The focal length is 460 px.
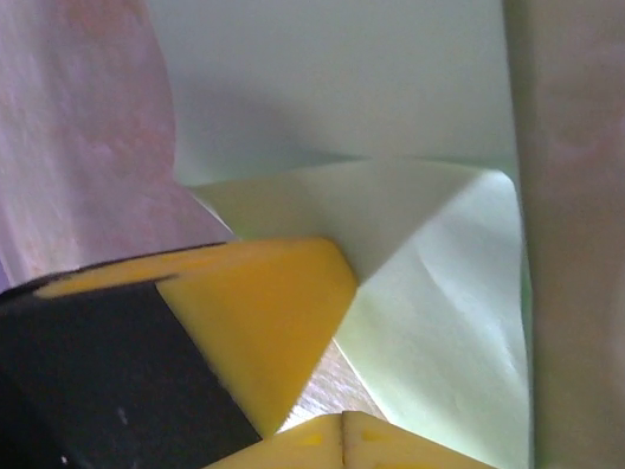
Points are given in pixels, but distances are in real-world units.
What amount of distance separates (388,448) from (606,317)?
0.130 ft

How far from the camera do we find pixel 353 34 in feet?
0.280

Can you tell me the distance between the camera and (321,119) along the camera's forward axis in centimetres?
9.8

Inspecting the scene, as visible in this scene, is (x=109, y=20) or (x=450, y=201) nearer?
(x=450, y=201)

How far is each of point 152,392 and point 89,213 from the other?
0.179 meters

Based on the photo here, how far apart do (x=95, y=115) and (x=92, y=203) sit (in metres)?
0.053

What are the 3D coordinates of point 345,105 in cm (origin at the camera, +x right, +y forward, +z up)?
(0.7, 9.2, 2.5)

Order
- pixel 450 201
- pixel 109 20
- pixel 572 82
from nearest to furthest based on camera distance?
pixel 572 82
pixel 450 201
pixel 109 20

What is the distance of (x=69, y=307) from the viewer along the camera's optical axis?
78 mm

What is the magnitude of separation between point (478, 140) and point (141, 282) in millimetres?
61

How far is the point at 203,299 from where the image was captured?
80 millimetres

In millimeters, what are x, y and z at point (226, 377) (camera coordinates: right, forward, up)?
(-15, 80, -25)

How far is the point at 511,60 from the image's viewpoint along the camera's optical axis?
2.62 inches

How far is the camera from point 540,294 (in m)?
0.075

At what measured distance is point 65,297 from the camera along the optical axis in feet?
0.267

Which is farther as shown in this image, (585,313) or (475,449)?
(475,449)

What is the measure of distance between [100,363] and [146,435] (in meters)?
0.015

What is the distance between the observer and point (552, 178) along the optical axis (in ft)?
0.222

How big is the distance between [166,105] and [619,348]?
13.1cm

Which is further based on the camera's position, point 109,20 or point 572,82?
point 109,20

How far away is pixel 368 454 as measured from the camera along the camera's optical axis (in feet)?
0.232

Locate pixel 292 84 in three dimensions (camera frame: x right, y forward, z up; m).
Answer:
(-0.004, 0.101, 0.032)

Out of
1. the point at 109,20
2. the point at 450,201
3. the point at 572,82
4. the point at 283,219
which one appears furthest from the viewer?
the point at 109,20
